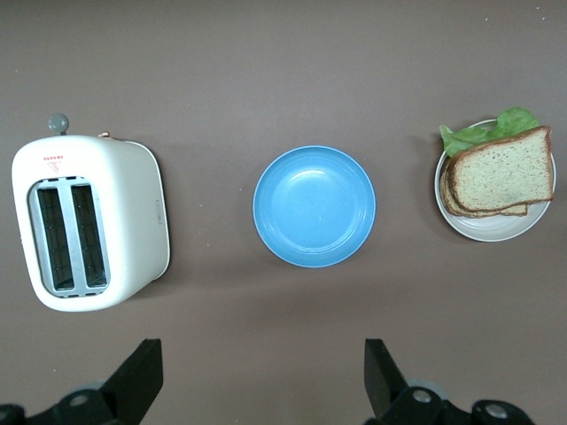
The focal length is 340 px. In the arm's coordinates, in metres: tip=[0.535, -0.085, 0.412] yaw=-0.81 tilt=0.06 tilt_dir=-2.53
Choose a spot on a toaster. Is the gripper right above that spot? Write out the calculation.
Toaster: at (89, 222)
Going straight down, the gripper lands at: (282, 217)
Gap right in the picture ≈ -0.250 m
Gap up in the picture ≈ 0.016 m
Picture right, in the arm's axes = (cos(yaw), sin(yaw)) = (cos(-0.81), sin(-0.81)) = (0.689, -0.724)
Picture up, in the arm's axes = (-sin(yaw), cos(yaw)) = (0.724, 0.689)
Move = gap right * picture right + gap up * picture up = -0.250 * (0.689, -0.724) + 0.016 * (0.724, 0.689) = (-0.161, 0.192) m
Goal = tip + move = (0.535, -0.085) + (-0.161, 0.192) = (0.374, 0.107) m
Distance to move = sqrt((-0.161)^2 + 0.192^2) = 0.251 m
Lined up (within 0.02 m)? 0.251 >= 0.02, so no
